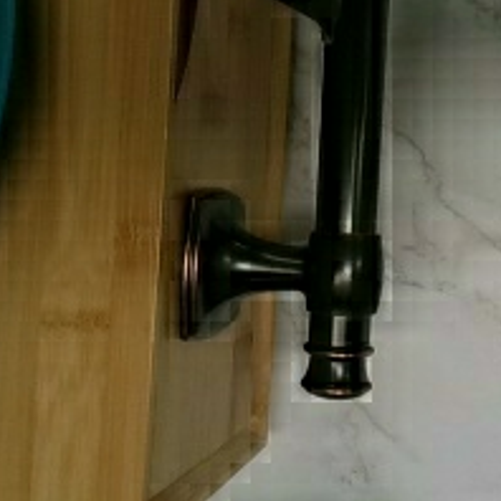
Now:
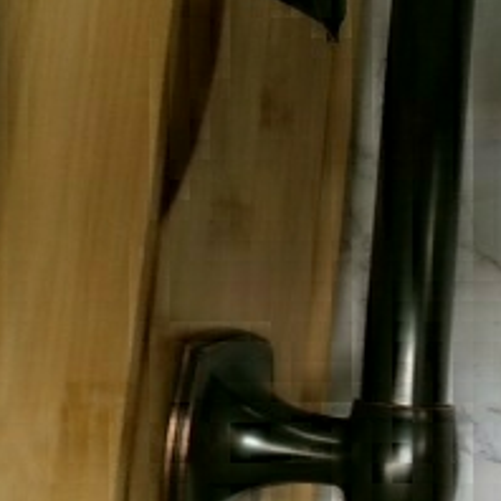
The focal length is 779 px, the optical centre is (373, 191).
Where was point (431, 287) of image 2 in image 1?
[363, 152]
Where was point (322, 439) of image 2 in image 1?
[289, 260]
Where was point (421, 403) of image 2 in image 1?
[358, 233]
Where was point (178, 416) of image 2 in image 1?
[189, 246]
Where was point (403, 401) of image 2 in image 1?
[346, 232]
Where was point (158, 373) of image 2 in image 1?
[175, 216]
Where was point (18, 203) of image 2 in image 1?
[67, 98]
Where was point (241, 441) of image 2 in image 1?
[234, 264]
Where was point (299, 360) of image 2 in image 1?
[260, 214]
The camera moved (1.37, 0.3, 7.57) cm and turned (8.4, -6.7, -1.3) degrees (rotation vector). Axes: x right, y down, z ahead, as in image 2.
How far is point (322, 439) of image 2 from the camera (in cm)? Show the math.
Same point in image 1: (289, 260)
Lens distortion: small
Without the rotation = (289, 260) rotated by (-8.4, 6.7, 1.3) degrees = (377, 376)
Parallax in y = 376 - 439 = -63 px
Pixels from centre = 376 - 191 = 185 px
Depth = (focal length * move down - pixels from centre * move ahead) / parallax = (779 * 0.3 - 185 * 7.57) / (-63) = (233.7 - 1400.45) / (-63) = -1166.75 / (-63) = 18.5 cm
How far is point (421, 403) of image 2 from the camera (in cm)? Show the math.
Same point in image 1: (358, 233)
Lens distortion: small
Without the rotation = (358, 233) rotated by (-8.4, 6.7, 1.3) degrees = (448, 351)
Parallax in y = 351 - 403 = -52 px
Pixels from centre = 351 - 191 = 160 px
Depth = (focal length * move down - pixels from centre * move ahead) / parallax = (779 * 0.3 - 160 * 7.57) / (-52) = (233.7 - 1211.2) / (-52) = -977.5 / (-52) = 18.8 cm
